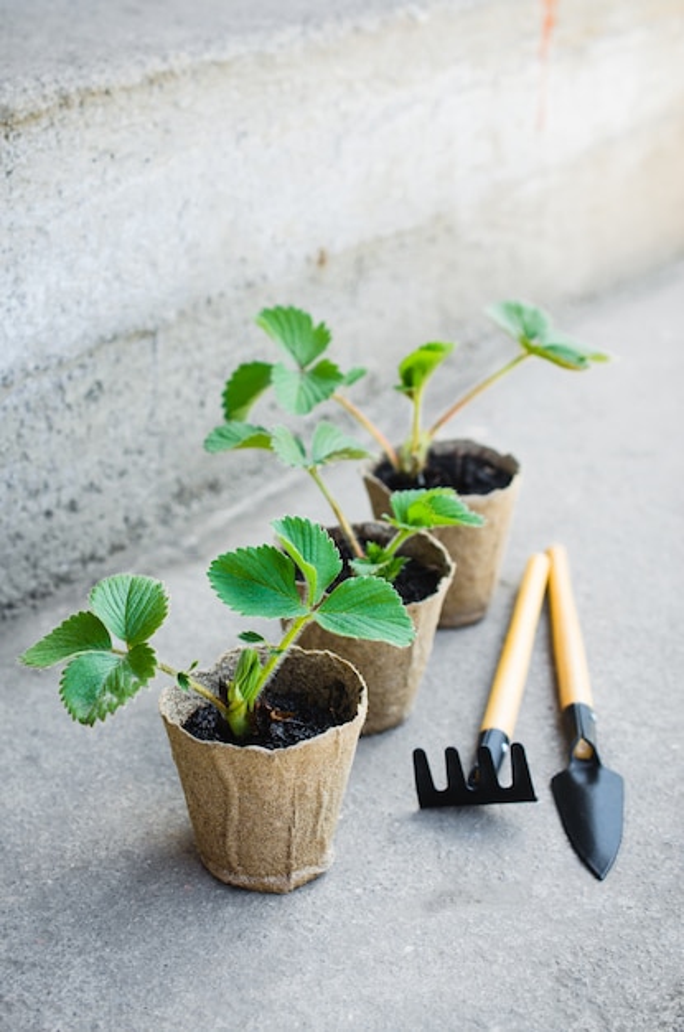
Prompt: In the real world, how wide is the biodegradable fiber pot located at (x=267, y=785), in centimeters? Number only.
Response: 6.9

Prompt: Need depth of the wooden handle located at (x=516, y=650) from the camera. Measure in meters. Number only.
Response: 0.901

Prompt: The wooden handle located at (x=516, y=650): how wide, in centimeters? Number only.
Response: 1.3

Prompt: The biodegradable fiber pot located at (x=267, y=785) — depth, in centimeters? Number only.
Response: 74.7

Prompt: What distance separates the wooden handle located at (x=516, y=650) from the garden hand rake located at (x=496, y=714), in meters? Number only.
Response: 0.055

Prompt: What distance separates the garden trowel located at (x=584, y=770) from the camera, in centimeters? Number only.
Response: 83.5

